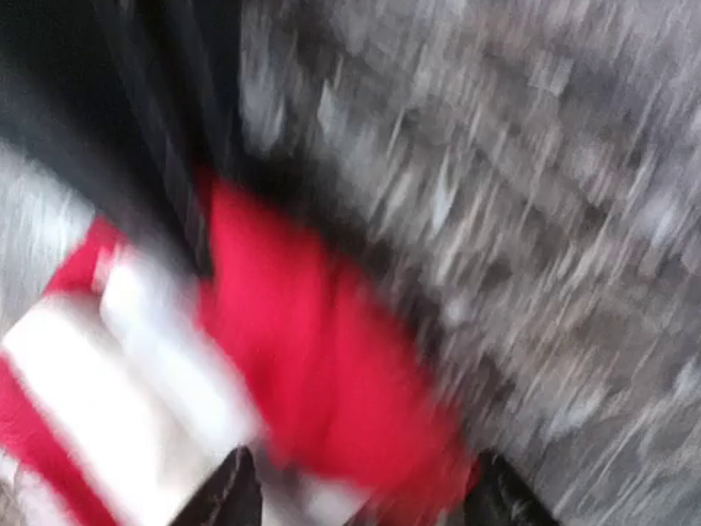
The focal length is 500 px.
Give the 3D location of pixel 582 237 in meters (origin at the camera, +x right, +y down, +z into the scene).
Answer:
(0.049, -0.005, 0.097)

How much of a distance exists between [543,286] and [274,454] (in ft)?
0.209

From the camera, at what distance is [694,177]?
0.093 meters

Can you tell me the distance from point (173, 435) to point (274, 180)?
55 mm

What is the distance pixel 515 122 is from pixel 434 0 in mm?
31

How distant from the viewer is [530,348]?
0.100 meters

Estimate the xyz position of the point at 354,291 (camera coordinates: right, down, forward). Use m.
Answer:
(0.001, 0.005, 0.084)

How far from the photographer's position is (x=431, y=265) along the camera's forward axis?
100 mm

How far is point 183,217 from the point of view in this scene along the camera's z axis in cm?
7.4

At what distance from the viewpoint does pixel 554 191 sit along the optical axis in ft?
0.316

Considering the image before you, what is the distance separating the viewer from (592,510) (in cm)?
10.2

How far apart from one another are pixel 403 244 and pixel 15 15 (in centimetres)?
7.9

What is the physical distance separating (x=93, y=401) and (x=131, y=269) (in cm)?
2.9

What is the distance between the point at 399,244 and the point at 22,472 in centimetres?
12.4

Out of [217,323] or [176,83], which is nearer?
[176,83]

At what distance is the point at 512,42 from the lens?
94 millimetres

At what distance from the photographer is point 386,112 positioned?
98 mm

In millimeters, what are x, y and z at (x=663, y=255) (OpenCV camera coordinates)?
(69, -1, 96)

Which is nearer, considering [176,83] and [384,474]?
[176,83]

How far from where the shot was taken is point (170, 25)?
2.27 inches

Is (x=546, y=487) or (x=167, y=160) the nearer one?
(x=167, y=160)
